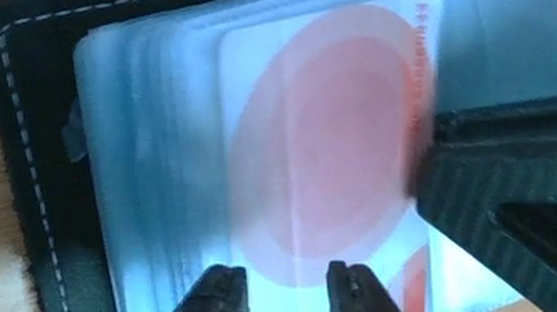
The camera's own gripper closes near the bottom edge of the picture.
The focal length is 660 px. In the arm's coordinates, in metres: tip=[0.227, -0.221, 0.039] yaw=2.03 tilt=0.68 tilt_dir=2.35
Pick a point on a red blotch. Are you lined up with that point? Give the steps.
Red blotch: at (324, 141)
Spot straight below the gripper: (229, 253)
Offset right in the image ≈ 0.021 m
Offset up in the image ≈ 0.014 m
Image right, in the arm's axes = (cos(yaw), sin(yaw)) = (cos(2.03), sin(2.03)) = (-0.443, 0.896)
Image up, in the arm's axes = (-sin(yaw), cos(yaw)) = (-0.896, -0.443)
Move = offset right · image right + offset up · image up = 0.021 · (-0.443, 0.896) + 0.014 · (-0.896, -0.443) = (-0.022, 0.013) m
Goal = tip + move = (0.227, -0.221) + (-0.022, 0.013) = (0.205, -0.208) m
Distance to move = √((-0.022)² + 0.013²) = 0.026 m
Lined up (within 0.02 m)? 0.026 ≥ 0.02, so no
